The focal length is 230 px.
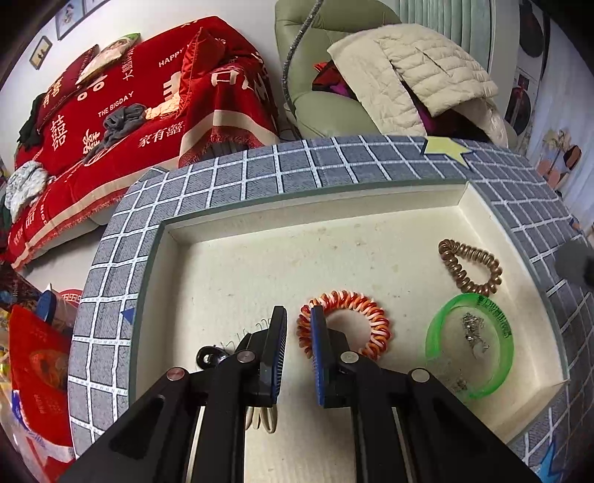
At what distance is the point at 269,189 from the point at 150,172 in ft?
0.767

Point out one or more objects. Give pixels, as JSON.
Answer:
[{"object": "green ring", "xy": [469, 345]}, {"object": "red-and-white spiral band", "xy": [343, 323]}]

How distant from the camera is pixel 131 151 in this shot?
0.661m

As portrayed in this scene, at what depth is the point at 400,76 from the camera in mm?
399

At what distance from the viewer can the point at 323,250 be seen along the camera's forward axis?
176mm

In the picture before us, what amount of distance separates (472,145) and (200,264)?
1.466 feet

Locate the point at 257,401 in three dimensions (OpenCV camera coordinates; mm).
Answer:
(-14, 49, 64)

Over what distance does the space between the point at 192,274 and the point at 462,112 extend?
2.353ft

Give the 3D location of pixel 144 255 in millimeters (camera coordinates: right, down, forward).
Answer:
(-154, 1, 190)

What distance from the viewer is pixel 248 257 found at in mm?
177

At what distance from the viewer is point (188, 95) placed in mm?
664

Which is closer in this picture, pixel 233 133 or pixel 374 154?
pixel 374 154

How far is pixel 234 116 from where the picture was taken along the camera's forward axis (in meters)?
0.616

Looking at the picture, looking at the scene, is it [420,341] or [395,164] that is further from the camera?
[395,164]

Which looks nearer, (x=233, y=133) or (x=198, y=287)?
(x=198, y=287)

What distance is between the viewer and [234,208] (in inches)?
6.72

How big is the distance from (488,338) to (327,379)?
0.136m

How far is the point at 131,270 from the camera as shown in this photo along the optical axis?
18.0cm
